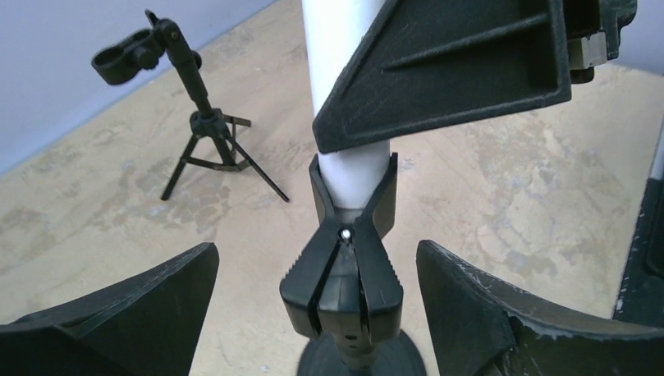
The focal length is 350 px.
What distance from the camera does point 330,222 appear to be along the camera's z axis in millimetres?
134

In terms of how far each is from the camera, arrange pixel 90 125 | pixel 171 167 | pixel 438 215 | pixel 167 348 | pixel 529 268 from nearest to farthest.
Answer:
pixel 167 348 → pixel 529 268 → pixel 438 215 → pixel 171 167 → pixel 90 125

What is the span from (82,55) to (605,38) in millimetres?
657

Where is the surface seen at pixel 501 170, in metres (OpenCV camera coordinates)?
(0.204, -0.021, 0.421)

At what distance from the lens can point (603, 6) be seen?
99 mm

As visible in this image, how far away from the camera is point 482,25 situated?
0.107m

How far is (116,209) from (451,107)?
44.4 centimetres

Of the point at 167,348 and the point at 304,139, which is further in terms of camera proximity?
the point at 304,139

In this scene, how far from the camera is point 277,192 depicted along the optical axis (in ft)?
1.347

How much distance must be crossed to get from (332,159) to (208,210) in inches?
12.74

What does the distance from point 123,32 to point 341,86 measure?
61.1 centimetres

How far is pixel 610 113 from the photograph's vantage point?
0.464 meters

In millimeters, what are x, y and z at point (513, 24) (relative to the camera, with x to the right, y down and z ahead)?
(53, -48, 101)

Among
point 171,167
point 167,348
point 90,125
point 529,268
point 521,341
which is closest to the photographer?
point 521,341

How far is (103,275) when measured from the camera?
0.379 metres

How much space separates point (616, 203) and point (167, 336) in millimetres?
456

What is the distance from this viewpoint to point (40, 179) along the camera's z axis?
0.477 metres

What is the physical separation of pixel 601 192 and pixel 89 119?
73.4 cm

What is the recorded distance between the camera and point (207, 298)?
136mm

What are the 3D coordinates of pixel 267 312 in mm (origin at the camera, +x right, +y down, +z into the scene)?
(-62, 120, 339)

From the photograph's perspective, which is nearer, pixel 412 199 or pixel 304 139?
pixel 412 199

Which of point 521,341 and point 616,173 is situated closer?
point 521,341

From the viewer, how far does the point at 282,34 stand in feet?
2.186
